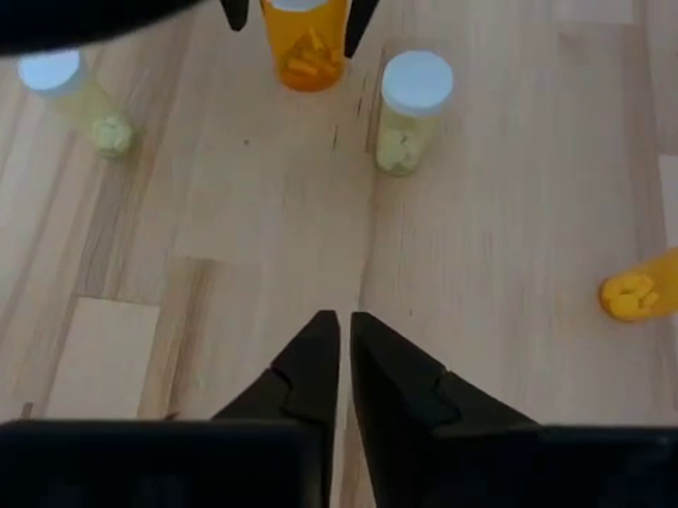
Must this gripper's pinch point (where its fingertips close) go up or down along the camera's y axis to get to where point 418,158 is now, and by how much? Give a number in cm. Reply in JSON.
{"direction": "up", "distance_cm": 6.6}

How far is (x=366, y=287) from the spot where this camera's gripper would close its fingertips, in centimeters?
10.8

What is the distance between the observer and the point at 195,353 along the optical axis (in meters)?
0.207

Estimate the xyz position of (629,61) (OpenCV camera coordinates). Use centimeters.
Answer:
(15.4, -10.3, 25.3)

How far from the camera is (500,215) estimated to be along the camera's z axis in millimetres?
228

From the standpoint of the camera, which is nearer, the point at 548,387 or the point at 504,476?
the point at 504,476

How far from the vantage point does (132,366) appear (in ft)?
0.673

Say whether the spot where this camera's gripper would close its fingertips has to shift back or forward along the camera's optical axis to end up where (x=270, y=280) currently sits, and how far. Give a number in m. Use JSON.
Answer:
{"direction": "forward", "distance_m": 0.107}

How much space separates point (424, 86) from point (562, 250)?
10.7 cm

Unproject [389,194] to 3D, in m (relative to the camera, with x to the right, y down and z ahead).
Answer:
(0.024, -0.030, 0.230)

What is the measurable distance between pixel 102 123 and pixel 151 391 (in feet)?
0.429

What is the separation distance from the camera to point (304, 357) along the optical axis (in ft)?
0.258

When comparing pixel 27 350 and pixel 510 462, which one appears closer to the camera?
pixel 510 462

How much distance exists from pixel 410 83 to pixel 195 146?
12.0cm

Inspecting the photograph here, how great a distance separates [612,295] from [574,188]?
0.056 m

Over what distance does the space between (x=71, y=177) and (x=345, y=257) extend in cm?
15.1

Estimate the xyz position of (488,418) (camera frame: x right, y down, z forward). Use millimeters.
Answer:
(20, 22, 62)

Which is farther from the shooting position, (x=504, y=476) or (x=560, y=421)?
(x=560, y=421)

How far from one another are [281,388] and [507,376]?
166 mm

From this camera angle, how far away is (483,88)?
0.248 metres

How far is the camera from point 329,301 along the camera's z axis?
0.705 ft

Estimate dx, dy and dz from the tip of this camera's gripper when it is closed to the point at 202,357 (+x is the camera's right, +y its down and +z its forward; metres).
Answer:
(-0.066, 0.028, 0.097)

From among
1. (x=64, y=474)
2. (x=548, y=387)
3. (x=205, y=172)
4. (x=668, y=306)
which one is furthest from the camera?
(x=205, y=172)

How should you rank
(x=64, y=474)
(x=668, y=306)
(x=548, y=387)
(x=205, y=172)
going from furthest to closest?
(x=205, y=172), (x=548, y=387), (x=668, y=306), (x=64, y=474)

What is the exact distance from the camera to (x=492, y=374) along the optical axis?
207 millimetres

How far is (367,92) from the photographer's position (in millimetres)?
247

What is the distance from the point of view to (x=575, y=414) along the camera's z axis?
7.99 inches
